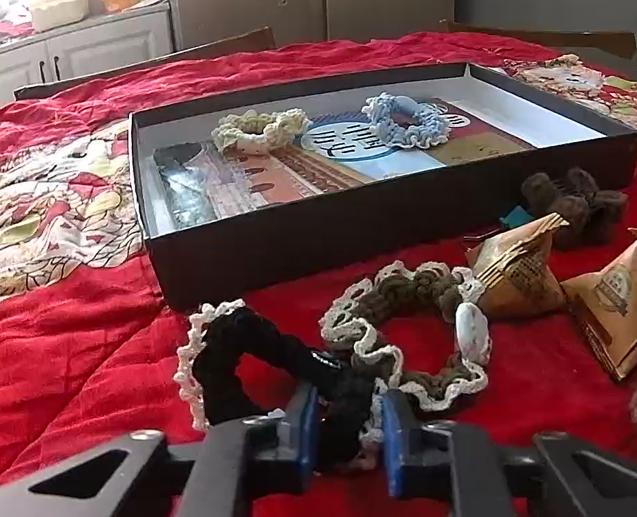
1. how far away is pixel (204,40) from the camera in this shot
54.8 inches
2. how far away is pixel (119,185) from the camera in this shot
13.9 inches
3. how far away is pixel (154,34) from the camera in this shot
64.9 inches
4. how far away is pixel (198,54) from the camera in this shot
32.5 inches
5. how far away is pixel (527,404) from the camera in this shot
6.7 inches
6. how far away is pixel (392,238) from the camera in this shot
10.1 inches
